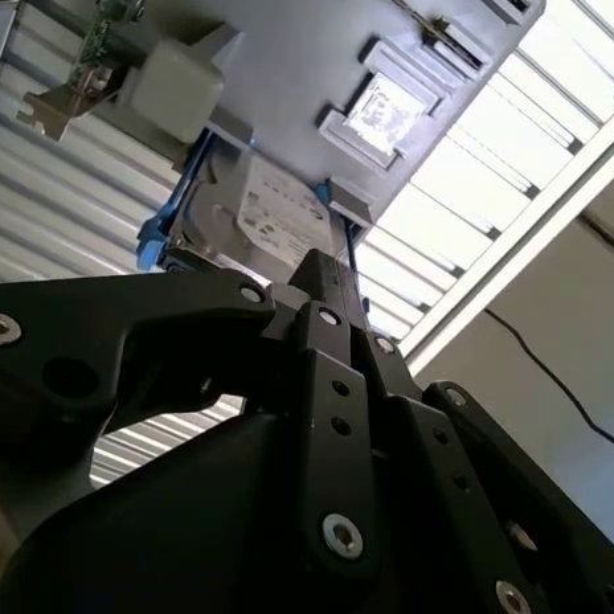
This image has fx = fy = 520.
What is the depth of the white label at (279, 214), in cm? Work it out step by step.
True span ≈ 5.7 cm
Edge pixels: (245, 194), (331, 244)
Span in pixels = √((331 - 245)² + (244 - 194)²) = 99 px
Depth = focal length · true span / span in pixels = 520 · 5.7 / 99 = 29.9 cm
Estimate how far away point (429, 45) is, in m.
0.31
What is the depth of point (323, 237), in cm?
30.2
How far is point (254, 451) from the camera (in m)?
0.08
